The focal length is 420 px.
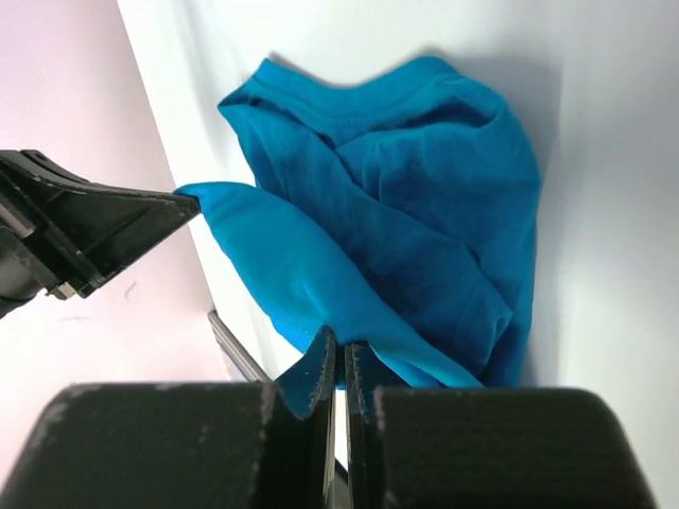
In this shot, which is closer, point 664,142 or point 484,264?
point 664,142

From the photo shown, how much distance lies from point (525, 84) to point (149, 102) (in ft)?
2.023

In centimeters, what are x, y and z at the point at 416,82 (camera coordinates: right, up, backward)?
(3.9, 9.2, -19.4)

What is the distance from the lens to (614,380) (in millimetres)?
180

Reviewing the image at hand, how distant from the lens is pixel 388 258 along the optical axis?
0.236 m

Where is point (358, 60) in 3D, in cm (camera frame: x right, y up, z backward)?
(1.4, 11.9, -22.6)

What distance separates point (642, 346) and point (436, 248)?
0.098 m

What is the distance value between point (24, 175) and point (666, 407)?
0.354 meters

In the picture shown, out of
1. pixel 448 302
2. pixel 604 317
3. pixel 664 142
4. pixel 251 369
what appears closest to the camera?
pixel 664 142

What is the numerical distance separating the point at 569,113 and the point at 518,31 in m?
0.037

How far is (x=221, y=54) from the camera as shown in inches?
13.68

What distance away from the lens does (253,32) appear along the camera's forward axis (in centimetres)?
29.6

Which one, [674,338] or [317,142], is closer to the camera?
[674,338]

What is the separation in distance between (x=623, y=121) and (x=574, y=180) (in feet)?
0.090

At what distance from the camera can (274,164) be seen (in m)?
0.288

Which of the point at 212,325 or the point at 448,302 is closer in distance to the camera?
the point at 448,302

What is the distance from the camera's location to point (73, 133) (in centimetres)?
58.7

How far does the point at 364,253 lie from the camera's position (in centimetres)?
24.4

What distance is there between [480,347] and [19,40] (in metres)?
0.643

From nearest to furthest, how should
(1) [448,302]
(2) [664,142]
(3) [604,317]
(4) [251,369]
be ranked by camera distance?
(2) [664,142], (3) [604,317], (1) [448,302], (4) [251,369]

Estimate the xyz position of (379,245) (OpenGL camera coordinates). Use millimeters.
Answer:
(26, 16, -238)

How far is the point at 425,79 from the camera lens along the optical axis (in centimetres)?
18.9

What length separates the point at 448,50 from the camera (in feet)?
0.589
